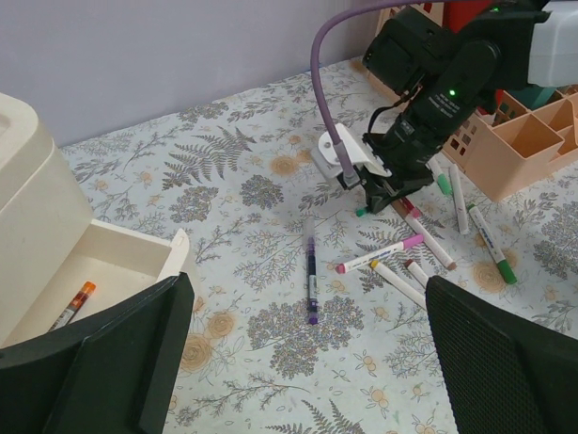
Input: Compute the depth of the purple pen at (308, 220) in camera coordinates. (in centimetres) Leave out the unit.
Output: 53
